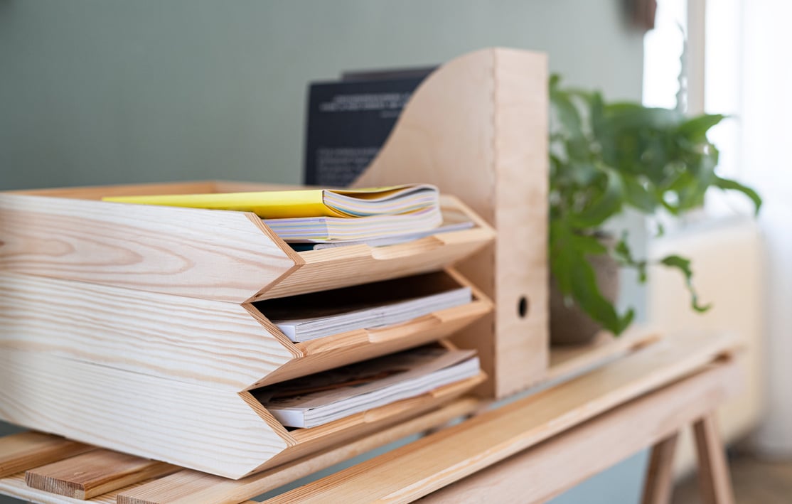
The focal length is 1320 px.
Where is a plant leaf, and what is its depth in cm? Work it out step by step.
Location: (596, 299)
Endpoints: (571, 264), (622, 332)
Size in pixels = sqrt((622 - 571)^2 + (332 - 264)^2) = 85 px
True size ≈ 8.7 cm
Depth = focal length * true size / size in pixels = 1320 * 8.7 / 85 = 135.1 cm
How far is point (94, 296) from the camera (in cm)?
103.7
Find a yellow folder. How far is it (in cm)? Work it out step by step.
Location: (304, 200)
Endpoints: (104, 200), (437, 200)
Size in pixels = 437 - 104 = 333 px
True size ≈ 26.1 cm
Depth = focal length * true size / size in pixels = 1320 * 26.1 / 333 = 103.5 cm
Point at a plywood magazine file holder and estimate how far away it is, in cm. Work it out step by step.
Location: (498, 184)
Endpoints: (464, 55), (521, 388)
Size in pixels = sqrt((521 - 464)^2 + (388 - 55)^2) = 338 px
True size ≈ 31.7 cm
Depth = focal length * true size / size in pixels = 1320 * 31.7 / 338 = 123.8 cm
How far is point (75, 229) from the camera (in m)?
1.047
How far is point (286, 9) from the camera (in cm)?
150.3
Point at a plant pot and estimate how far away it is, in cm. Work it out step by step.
Location: (572, 315)
Endpoints: (554, 344), (613, 259)
Size in pixels = sqrt((613 - 554)^2 + (344 - 259)^2) = 103 px
True size ≈ 11.2 cm
Depth = focal length * true size / size in pixels = 1320 * 11.2 / 103 = 143.5 cm
